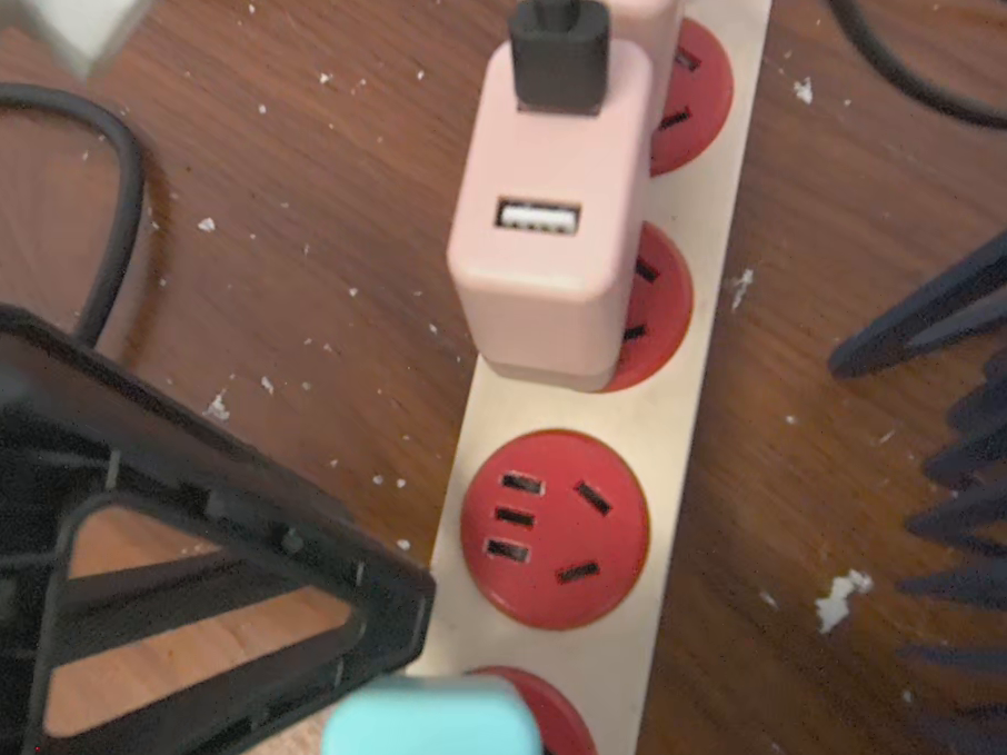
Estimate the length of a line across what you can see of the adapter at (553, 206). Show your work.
Real span ≈ 2.6 cm
Opposite edges: (460, 191), (638, 221)
Apparent span = √((638 - 460)² + (221 - 191)²) = 181 px
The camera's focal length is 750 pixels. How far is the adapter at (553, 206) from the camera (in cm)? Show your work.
Depth = focal length × real span / apparent span = 750 × 2.6 / 181 = 10.8 cm
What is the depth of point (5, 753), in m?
0.093
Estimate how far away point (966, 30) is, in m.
0.172
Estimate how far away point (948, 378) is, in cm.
15.7
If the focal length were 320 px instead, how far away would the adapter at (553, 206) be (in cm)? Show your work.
Depth = focal length × real span / apparent span = 320 × 2.6 / 181 = 4.6 cm
